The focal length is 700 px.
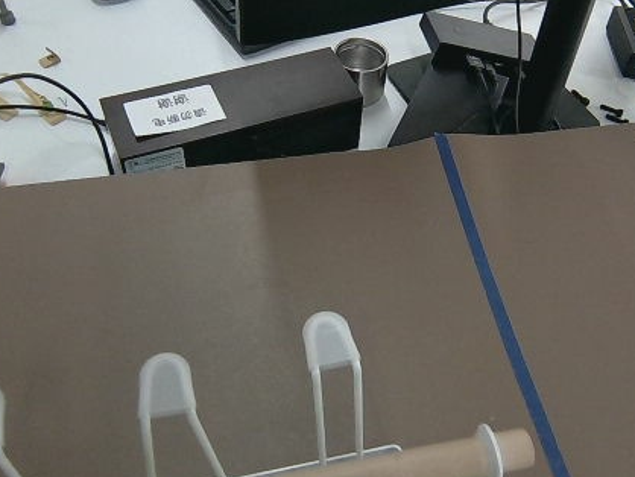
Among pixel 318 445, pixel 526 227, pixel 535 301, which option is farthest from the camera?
pixel 526 227

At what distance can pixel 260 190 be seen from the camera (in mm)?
535

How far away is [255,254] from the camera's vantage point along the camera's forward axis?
501 millimetres

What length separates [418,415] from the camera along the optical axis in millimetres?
433

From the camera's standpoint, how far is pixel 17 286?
0.482 m

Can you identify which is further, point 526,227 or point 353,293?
point 526,227

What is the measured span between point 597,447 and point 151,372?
287 mm

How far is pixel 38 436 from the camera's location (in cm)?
42.2

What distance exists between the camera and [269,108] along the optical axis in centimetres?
64.2

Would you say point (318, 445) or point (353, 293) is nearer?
point (318, 445)

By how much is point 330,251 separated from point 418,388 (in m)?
0.118

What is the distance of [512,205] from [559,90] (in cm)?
17.7

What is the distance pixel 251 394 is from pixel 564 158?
0.317m

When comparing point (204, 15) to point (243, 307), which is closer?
point (243, 307)

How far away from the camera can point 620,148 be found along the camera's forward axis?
0.573 meters

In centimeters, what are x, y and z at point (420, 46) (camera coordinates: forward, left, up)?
(80.9, -12.0, 22.5)

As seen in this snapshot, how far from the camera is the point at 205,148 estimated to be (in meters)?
0.627

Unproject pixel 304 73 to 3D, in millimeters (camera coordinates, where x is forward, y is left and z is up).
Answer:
(673, 12, 159)

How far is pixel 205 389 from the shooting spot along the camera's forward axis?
0.441 m

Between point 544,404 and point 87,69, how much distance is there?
588 millimetres

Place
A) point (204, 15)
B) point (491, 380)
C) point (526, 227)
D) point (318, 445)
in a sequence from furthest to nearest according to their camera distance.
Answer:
point (204, 15), point (526, 227), point (491, 380), point (318, 445)

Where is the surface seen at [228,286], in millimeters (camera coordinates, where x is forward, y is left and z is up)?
(485, 60, -32)

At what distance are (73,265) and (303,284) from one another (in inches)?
6.16
